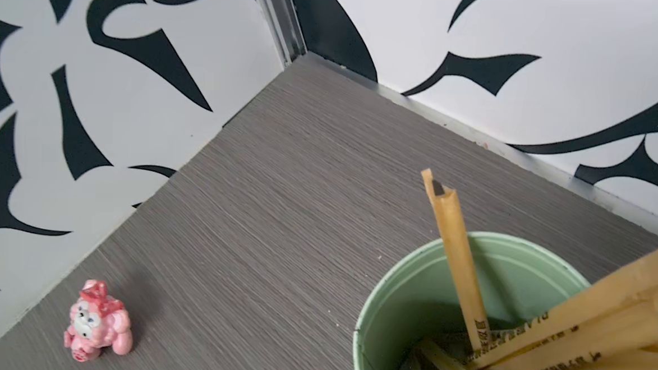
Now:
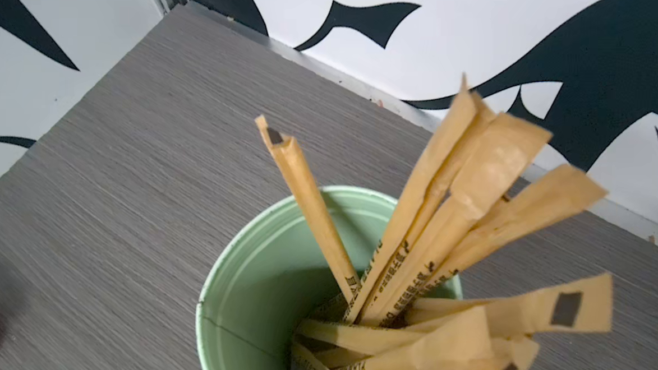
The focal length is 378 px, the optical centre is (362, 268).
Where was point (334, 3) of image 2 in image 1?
[449, 54]
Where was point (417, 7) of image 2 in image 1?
[535, 58]
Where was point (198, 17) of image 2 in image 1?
[316, 66]
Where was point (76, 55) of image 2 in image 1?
[211, 99]
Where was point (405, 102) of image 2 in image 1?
[510, 146]
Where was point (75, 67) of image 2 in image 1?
[210, 108]
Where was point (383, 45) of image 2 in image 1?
[494, 93]
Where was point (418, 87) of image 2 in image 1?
[527, 132]
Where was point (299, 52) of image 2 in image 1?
[406, 97]
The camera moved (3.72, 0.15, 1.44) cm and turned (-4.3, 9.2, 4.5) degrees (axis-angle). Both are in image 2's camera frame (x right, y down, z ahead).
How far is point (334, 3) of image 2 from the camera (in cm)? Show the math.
In image 1: (449, 54)
Lens distortion: small, but non-square pixels can throw off triangulation
Estimated depth: about 36.6 cm
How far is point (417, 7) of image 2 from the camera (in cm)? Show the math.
In image 1: (535, 58)
Lens distortion: small, but non-square pixels can throw off triangulation
Estimated depth: about 31.7 cm
